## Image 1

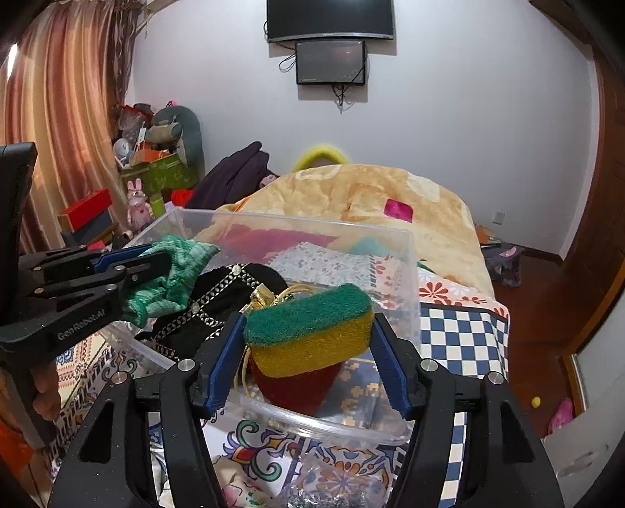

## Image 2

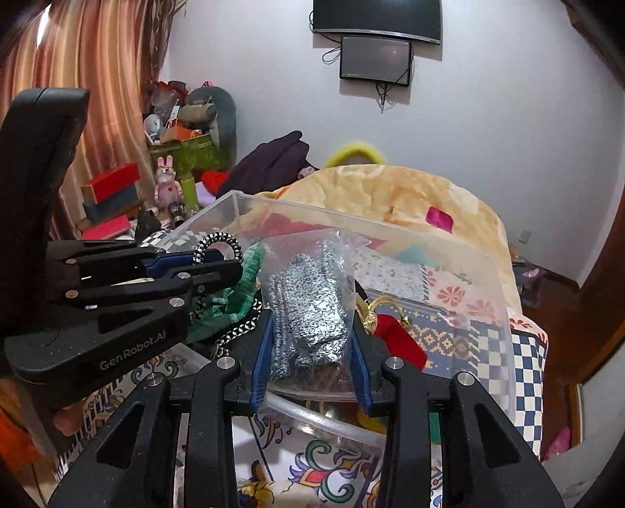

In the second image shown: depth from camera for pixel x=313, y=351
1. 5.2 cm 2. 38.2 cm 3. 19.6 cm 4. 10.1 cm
4
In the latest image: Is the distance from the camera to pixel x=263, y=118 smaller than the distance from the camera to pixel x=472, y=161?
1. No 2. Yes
1
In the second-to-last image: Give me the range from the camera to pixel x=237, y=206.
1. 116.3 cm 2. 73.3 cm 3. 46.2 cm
2
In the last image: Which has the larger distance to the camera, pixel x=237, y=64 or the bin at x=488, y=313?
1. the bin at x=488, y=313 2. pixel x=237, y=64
2
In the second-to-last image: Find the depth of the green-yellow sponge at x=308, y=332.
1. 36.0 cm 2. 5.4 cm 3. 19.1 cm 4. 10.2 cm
4
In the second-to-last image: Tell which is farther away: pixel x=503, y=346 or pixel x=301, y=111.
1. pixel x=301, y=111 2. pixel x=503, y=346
1
